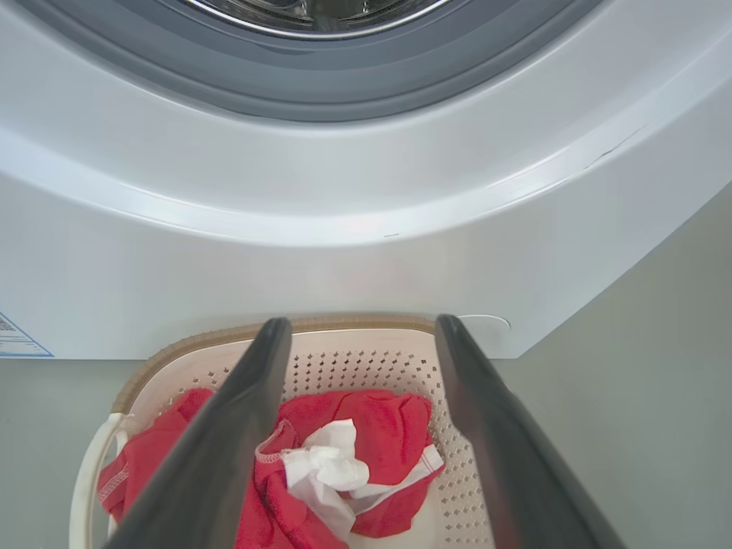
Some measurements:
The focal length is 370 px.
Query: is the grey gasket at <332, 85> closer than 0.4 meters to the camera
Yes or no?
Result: Yes.
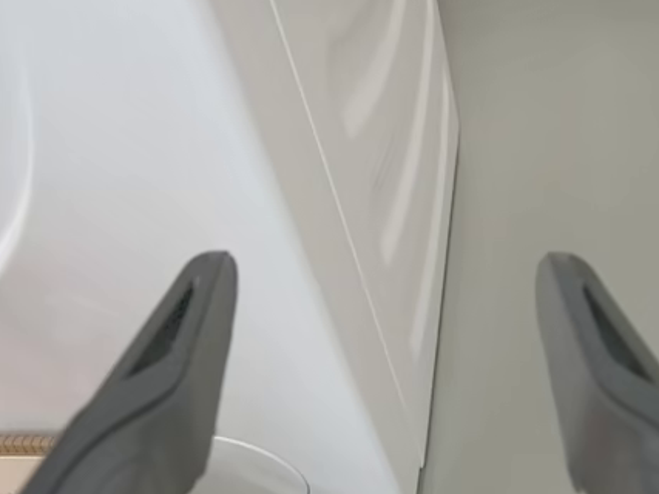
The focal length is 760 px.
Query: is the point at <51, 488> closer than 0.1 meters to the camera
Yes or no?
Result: Yes.
